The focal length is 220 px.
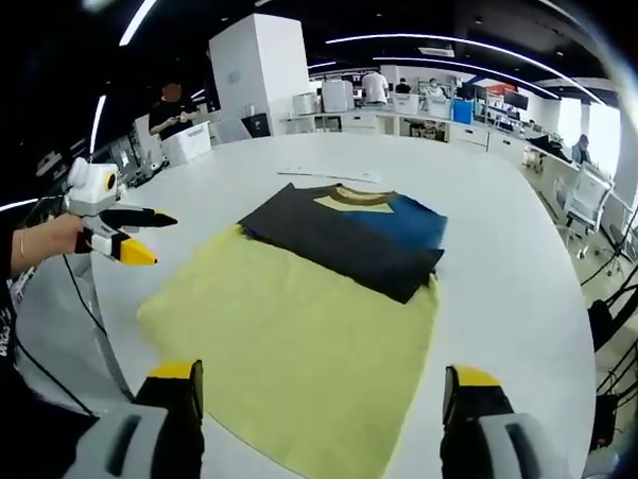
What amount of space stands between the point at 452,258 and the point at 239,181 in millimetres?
591

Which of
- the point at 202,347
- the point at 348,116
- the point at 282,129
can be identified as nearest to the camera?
the point at 202,347

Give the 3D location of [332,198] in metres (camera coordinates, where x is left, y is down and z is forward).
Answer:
(-0.027, -0.081, 0.429)

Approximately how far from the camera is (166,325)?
0.746ft

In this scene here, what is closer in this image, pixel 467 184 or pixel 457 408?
pixel 457 408

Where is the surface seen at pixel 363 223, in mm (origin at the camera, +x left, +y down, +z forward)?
(-69, -25, 342)

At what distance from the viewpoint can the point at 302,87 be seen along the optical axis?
2721 mm

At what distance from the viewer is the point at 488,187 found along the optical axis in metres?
0.44

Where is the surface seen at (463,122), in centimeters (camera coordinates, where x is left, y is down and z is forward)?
(-140.6, -120.2, 165.3)

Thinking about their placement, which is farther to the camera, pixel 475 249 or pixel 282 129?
pixel 282 129

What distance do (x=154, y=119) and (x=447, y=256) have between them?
2.22 metres

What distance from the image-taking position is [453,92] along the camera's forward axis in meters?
4.25

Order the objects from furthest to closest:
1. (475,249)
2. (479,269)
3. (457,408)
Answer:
(475,249) → (479,269) → (457,408)

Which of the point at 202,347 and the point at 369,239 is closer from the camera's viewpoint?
the point at 202,347

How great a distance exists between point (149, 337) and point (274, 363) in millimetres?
189

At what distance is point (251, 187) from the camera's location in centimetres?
55.7

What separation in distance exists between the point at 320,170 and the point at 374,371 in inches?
20.39

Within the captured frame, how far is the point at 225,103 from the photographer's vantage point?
2.61 meters

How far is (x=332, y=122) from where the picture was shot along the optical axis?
10.665 ft

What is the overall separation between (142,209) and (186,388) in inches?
12.67

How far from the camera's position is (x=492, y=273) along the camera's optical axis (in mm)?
229

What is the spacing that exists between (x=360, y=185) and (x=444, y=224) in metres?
0.21

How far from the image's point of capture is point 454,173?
1.675 feet
